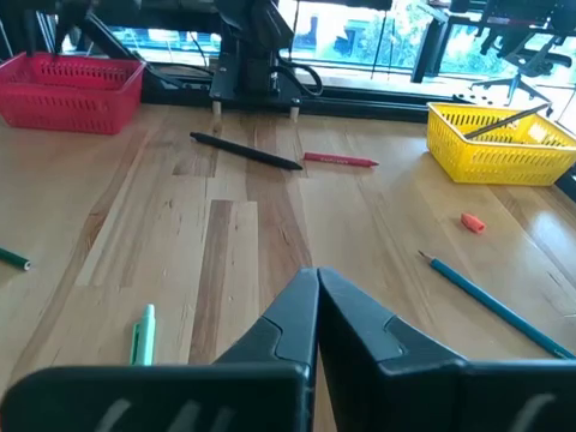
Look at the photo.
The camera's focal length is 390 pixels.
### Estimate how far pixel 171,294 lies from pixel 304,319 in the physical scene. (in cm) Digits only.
22.1

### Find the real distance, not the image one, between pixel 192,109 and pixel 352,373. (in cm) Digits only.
50.5

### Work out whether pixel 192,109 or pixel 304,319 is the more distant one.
pixel 192,109

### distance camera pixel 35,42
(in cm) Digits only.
48.3

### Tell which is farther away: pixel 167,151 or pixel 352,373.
pixel 167,151

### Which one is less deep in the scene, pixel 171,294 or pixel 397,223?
pixel 171,294

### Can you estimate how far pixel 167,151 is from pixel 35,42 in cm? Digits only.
24.4

